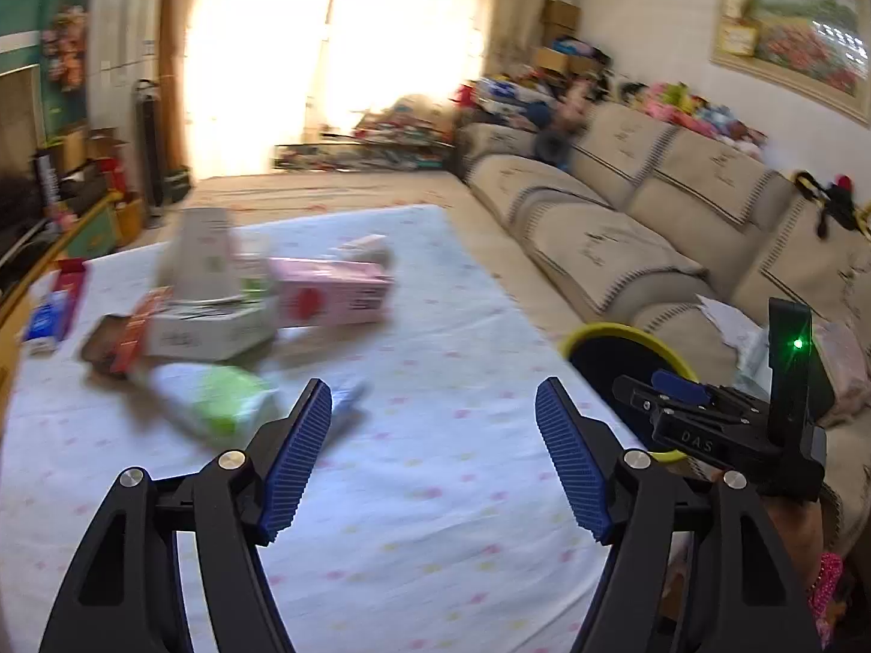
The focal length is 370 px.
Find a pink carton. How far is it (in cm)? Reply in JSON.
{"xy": [331, 294], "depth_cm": 31.8}
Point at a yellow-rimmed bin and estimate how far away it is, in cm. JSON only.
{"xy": [607, 345], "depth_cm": 50.3}
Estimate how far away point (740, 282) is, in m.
1.07
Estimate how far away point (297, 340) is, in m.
0.34
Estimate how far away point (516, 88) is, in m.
2.13
